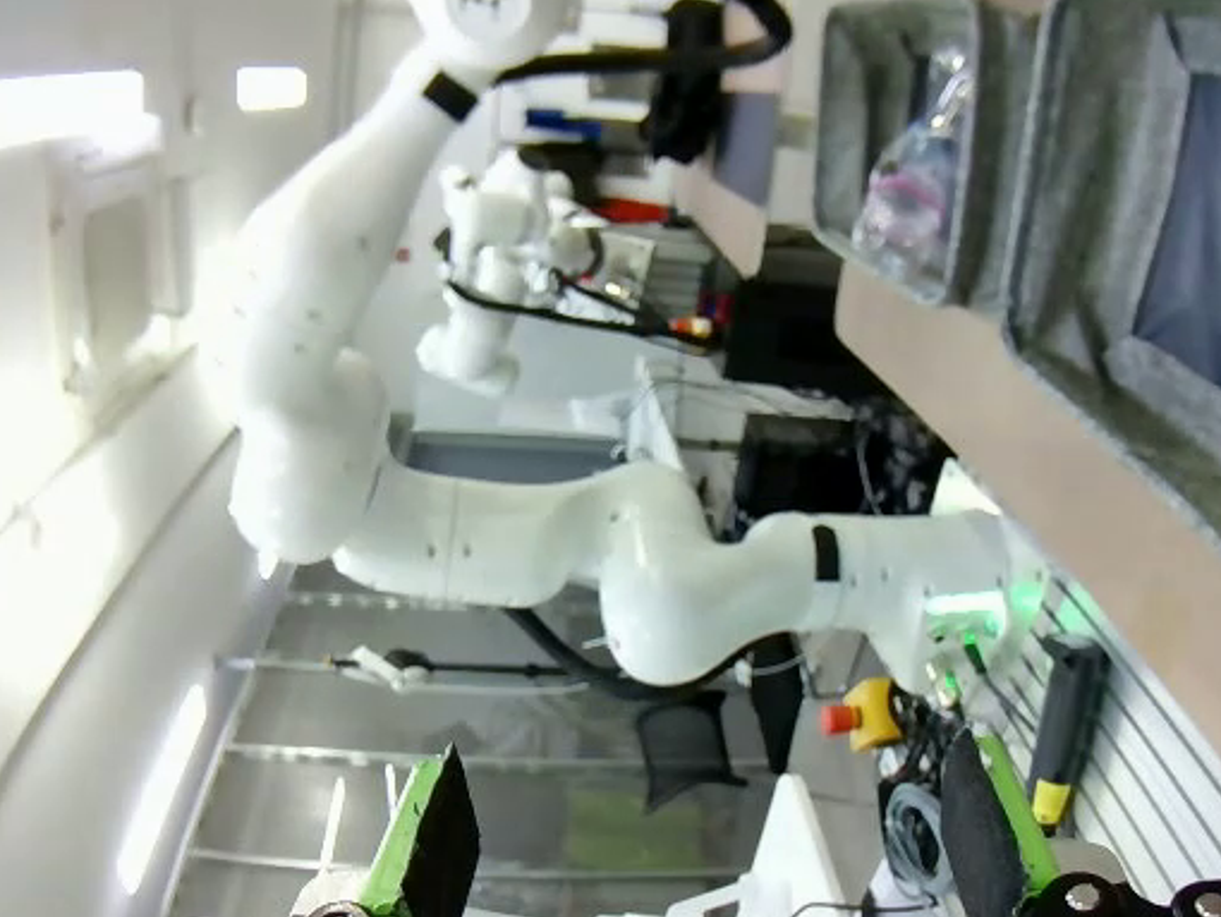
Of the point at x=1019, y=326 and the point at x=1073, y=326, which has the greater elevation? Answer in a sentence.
It's the point at x=1019, y=326.
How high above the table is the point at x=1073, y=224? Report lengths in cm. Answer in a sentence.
It's 4.2 cm up.
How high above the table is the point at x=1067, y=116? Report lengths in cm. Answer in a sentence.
Its height is 5.7 cm.
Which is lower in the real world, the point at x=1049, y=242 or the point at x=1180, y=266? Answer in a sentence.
The point at x=1180, y=266 is lower.
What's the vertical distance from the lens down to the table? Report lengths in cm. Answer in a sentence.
It's 32.6 cm up.
